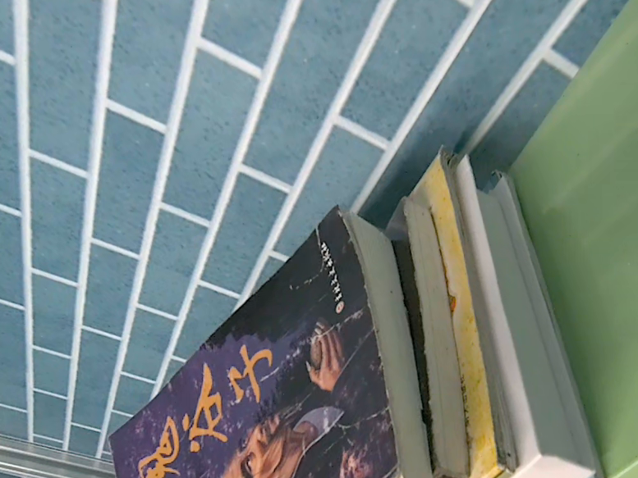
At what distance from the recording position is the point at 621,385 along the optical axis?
18.1cm

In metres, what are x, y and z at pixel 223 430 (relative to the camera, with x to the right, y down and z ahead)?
(-0.048, 0.093, 0.279)

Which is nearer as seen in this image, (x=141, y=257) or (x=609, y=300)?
(x=609, y=300)

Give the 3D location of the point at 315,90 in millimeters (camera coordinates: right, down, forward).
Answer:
(1, -76, 342)

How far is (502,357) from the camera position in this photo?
0.656ft

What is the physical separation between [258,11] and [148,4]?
0.184 ft

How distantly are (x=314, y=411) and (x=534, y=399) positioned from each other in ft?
0.30

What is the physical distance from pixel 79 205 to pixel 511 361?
340 mm

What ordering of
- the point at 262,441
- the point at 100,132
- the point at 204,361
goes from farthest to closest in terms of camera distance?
the point at 100,132 → the point at 204,361 → the point at 262,441

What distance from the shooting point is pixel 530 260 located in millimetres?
251

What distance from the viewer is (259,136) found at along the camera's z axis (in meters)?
0.37

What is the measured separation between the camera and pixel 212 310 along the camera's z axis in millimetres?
500

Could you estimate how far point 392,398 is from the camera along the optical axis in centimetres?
19.7

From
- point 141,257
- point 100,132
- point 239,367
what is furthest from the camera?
point 141,257

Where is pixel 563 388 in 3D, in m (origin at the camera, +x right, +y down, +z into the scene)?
(0.093, 0.052, 0.194)

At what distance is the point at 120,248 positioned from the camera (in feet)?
1.50

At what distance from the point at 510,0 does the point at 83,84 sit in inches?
9.50

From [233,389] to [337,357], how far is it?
0.262ft

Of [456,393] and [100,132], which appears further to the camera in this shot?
[100,132]

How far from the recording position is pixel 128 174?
40.3cm

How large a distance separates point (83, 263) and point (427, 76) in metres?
0.31

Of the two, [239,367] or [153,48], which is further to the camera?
[153,48]

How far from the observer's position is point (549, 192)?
276 mm
